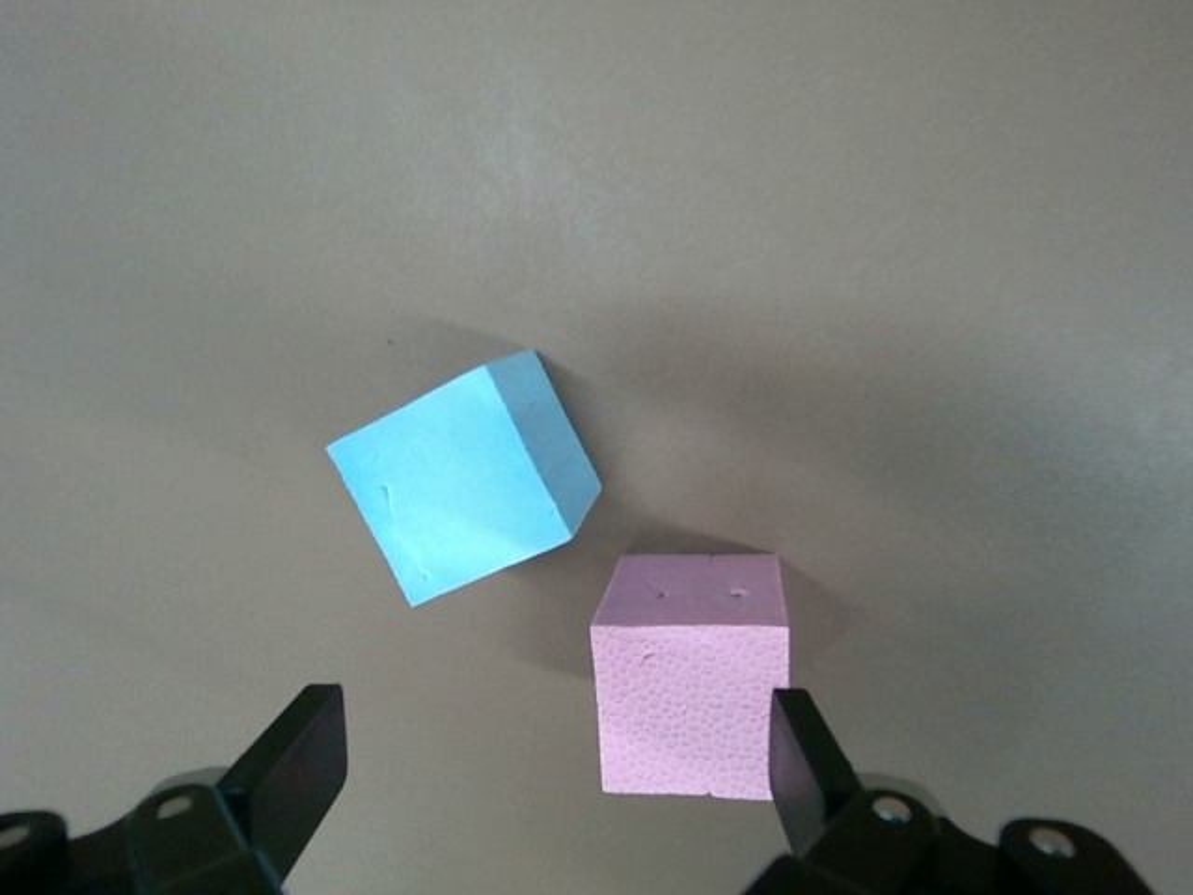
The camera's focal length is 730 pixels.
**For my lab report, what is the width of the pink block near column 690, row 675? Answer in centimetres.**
Maybe 6.0 centimetres.

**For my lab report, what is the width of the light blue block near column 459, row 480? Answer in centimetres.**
Maybe 7.9 centimetres.

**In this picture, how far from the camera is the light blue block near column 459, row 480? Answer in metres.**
It's 0.222 metres away.

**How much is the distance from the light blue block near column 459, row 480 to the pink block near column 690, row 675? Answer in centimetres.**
Estimated: 9.3 centimetres.

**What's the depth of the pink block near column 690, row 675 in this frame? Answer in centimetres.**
I'd say 22.3 centimetres.

